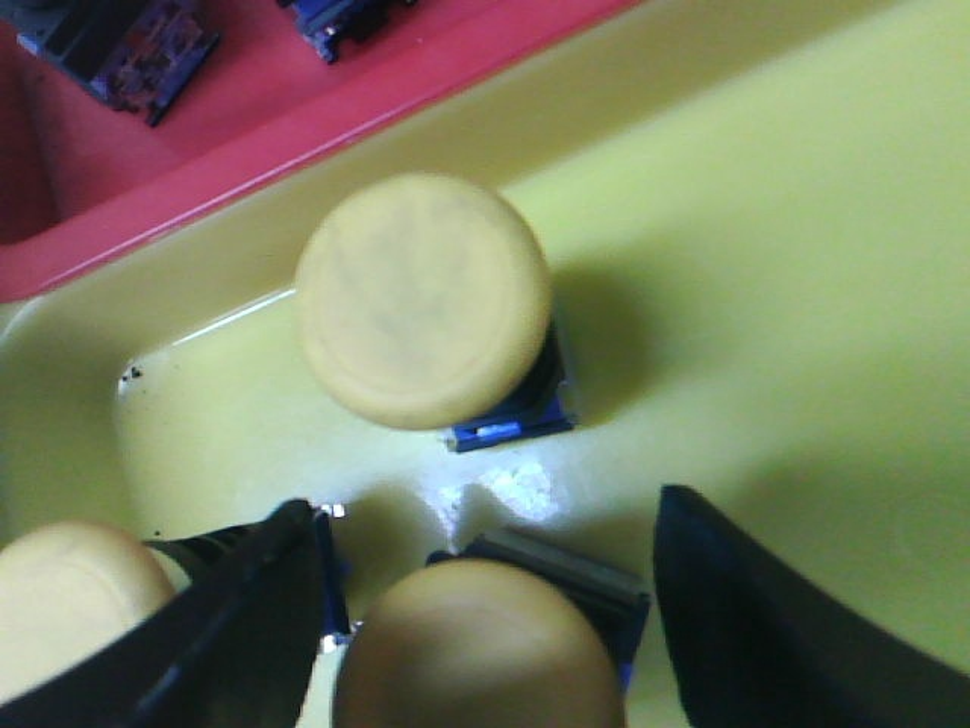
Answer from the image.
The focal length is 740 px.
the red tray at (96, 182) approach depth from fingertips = 118 mm
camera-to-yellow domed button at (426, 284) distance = 105 mm
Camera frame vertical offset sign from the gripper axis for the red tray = up
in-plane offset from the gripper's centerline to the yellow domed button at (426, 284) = left 11 mm / up 42 mm
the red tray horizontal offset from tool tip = left 113 mm
